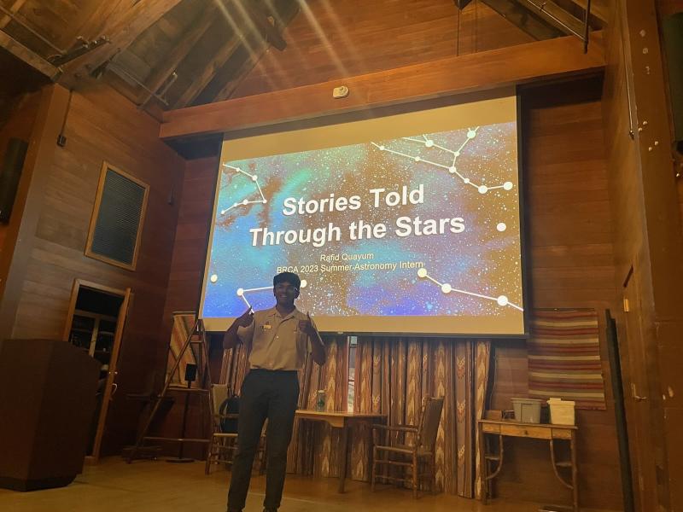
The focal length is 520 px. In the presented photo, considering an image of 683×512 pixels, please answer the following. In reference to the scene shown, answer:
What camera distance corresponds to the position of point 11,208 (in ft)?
14.9

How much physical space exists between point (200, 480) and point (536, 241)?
3515 millimetres

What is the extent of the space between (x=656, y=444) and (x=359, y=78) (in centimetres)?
415

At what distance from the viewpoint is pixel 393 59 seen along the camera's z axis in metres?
5.79

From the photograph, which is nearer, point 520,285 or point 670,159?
point 670,159

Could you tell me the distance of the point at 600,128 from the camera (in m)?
4.78

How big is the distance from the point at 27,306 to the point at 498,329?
3985mm

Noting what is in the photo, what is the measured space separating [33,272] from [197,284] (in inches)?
70.5

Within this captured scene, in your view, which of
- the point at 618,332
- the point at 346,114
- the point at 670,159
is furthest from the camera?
the point at 346,114

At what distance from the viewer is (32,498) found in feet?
10.4

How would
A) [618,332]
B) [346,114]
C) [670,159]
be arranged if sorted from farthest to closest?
1. [346,114]
2. [618,332]
3. [670,159]

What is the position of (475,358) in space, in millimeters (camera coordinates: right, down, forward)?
(1154, 889, 4520)

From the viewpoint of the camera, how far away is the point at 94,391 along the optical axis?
12.6ft

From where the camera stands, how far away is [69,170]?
16.2 ft

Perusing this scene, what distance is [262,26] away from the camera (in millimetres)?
6172

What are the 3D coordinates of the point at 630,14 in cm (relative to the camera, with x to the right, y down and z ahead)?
(177, -147, 320)

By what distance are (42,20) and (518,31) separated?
454 centimetres

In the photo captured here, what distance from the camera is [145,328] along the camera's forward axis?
578 cm

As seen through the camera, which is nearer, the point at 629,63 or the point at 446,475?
the point at 629,63

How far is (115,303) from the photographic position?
618 centimetres

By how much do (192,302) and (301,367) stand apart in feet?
11.0

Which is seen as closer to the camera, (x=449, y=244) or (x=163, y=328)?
(x=449, y=244)

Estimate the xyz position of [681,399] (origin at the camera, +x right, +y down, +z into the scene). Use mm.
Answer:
(1709, 723, 2629)
